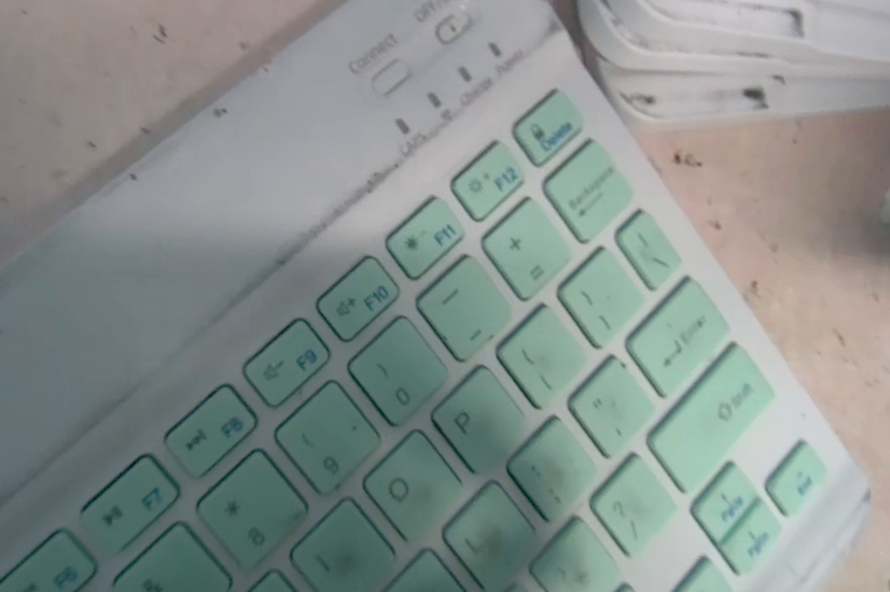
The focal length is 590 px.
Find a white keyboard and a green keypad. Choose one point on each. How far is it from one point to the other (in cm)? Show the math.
White keyboard: pixel (374, 399), depth ≈ 10.2 cm
Green keypad: pixel (252, 511), depth ≈ 9.6 cm
Offset in the image plane ≈ 2.5 cm
Depth offset = 10.2 − 9.6 = 0.6 cm
Distance = √(offset in the image plane² + depth offset²) = √(2.5² + 0.6²) = 2.6 cm
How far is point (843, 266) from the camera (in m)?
0.125
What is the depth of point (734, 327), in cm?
11.8
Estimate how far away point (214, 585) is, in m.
0.093
